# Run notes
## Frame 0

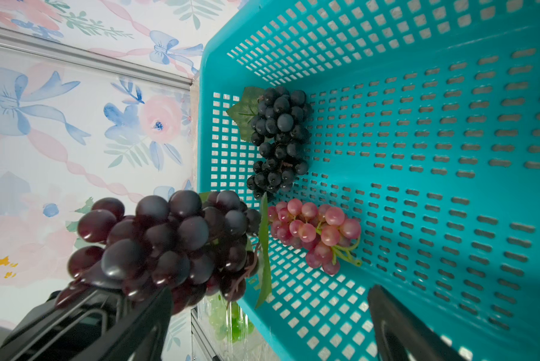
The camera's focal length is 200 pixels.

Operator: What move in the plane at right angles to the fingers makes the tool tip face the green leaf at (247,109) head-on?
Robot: 0.045 meters to the left and 0.044 meters up
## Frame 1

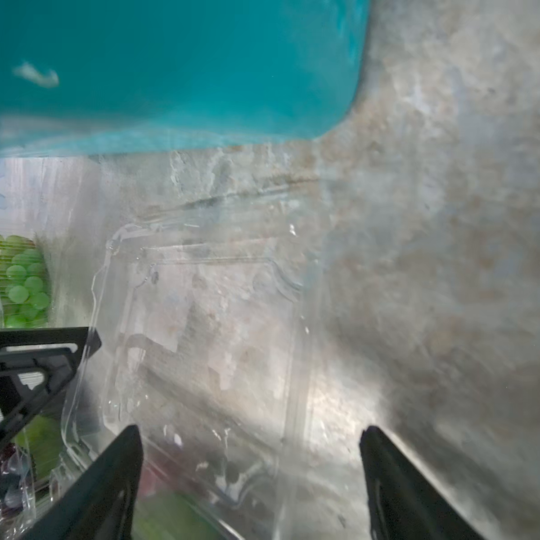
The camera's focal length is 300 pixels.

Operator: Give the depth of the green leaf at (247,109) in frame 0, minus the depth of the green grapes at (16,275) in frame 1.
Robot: -0.076 meters
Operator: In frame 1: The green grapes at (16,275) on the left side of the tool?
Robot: yes
